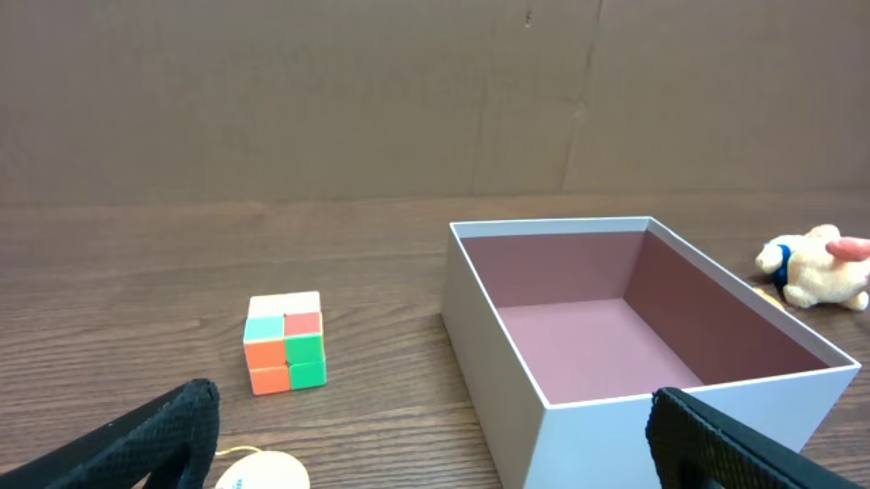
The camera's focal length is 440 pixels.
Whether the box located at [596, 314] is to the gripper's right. Yep
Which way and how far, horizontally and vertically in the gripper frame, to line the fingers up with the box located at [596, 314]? To center the box located at [596, 314] on the tool axis, the gripper moves 15.0 centimeters right and 16.8 centimeters down.
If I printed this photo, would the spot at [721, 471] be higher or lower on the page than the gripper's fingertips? The spot at [721, 471] is lower in the photo.
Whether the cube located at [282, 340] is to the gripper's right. Nope
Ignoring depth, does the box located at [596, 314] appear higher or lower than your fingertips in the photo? In the photo, the box located at [596, 314] appears higher than the fingertips.
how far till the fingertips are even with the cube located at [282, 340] Approximately 15.7 centimeters.
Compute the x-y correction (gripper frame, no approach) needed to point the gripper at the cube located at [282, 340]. It's 9.9 centimeters left and 10.7 centimeters down in the gripper's frame.
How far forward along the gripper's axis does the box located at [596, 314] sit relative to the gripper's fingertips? 27.5 centimeters from the fingertips.
